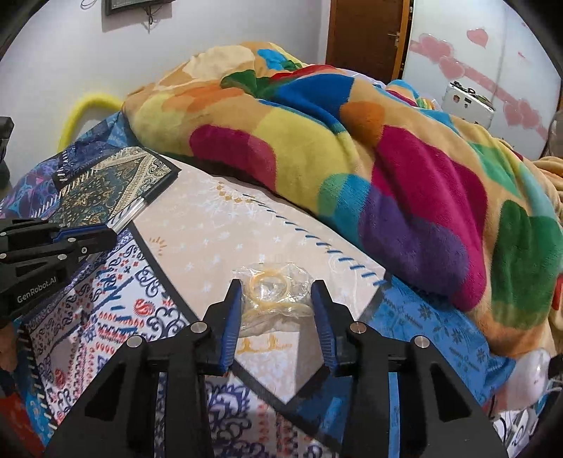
When you look at this photo, can you tell me which of the two, point [193, 69] or point [127, 84], is positioned farther away from the camera that took it?
=> point [127, 84]
Who is nearer to the camera, point [93, 236] or point [168, 181]?
=> point [93, 236]
Give me the range from the camera to point [348, 83].
=> 0.227 metres
For this image, determine the depth of point [326, 152].
=> 0.206 metres
Compute the depth of point [417, 255] in camera coordinates.
=> 0.159 metres
